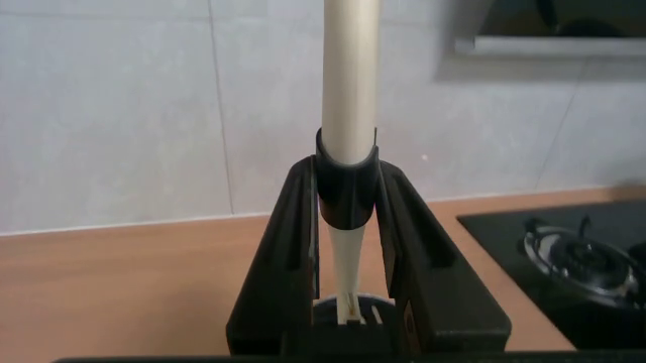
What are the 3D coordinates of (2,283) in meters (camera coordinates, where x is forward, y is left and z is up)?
(0.499, 0.491, -0.150)

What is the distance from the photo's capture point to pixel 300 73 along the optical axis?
616 mm

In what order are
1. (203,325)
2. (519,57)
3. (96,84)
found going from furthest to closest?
1. (519,57)
2. (96,84)
3. (203,325)

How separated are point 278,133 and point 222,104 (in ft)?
0.397

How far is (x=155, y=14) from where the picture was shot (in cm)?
52.4

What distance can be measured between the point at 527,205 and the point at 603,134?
0.850 ft

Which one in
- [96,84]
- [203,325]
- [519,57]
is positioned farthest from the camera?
[519,57]

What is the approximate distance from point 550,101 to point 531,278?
17.14 inches

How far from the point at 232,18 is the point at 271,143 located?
0.783 ft

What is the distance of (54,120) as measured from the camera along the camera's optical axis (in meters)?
0.574

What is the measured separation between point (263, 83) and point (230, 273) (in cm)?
35.0

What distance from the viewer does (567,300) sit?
0.570 meters

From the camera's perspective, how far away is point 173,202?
2.319 ft

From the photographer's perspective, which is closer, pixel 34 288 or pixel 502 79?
pixel 34 288

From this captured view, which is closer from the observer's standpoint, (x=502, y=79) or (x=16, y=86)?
(x=16, y=86)

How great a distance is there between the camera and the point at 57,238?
1.954 ft

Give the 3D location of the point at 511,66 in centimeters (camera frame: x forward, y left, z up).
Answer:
(69.1, -40.6, 25.8)

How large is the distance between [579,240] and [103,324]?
92.5 cm

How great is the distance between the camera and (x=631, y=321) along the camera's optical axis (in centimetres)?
54.5

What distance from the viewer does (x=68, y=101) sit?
1.847ft

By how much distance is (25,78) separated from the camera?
20.96 inches

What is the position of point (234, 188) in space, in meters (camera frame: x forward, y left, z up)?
(0.720, 0.189, -0.003)

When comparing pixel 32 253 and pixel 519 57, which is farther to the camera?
pixel 519 57
